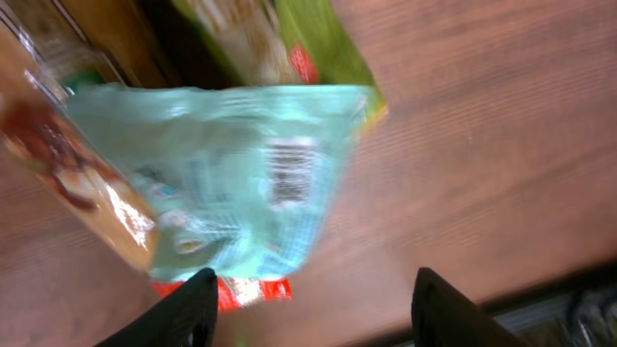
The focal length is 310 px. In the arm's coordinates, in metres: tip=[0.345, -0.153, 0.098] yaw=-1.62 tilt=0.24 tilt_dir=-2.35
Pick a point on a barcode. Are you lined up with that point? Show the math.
Barcode: pixel (292, 152)
Where the gripper would land: (292, 213)
Error right in the image ≈ 0.001 m
Error up in the image ≈ 0.028 m
Image right, in the arm's axes = (cos(yaw), sin(yaw)) = (cos(-1.62), sin(-1.62)) = (-0.049, -0.999)
Image up, in the arm's axes = (-sin(yaw), cos(yaw)) = (0.999, -0.049)
Move = error right * image right + error up * image up = 0.001 * (-0.049, -0.999) + 0.028 * (0.999, -0.049) = (0.028, -0.002) m
Target = tip + move = (0.345, -0.153) + (0.028, -0.002) = (0.373, -0.155) m
Length of the move = sqrt(0.028^2 + (-0.002)^2) = 0.028 m
Lined up (within 0.02 m)? 0.028 >= 0.02, so no
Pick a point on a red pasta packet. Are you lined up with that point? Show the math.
Red pasta packet: pixel (241, 292)
Where the gripper would land: (292, 213)
Error right in the image ≈ -0.030 m
Error up in the image ≈ -0.103 m
Image right, in the arm's axes = (cos(yaw), sin(yaw)) = (cos(-1.62), sin(-1.62)) = (-0.049, -0.999)
Image up, in the arm's axes = (-sin(yaw), cos(yaw)) = (0.999, -0.049)
Move = error right * image right + error up * image up = -0.030 * (-0.049, -0.999) + (-0.103) * (0.999, -0.049) = (-0.101, 0.035) m
Target = tip + move = (0.345, -0.153) + (-0.101, 0.035) = (0.244, -0.118) m
Length of the move = sqrt((-0.101)^2 + 0.035^2) = 0.107 m
Lined up (within 0.02 m)? 0.107 >= 0.02, so no
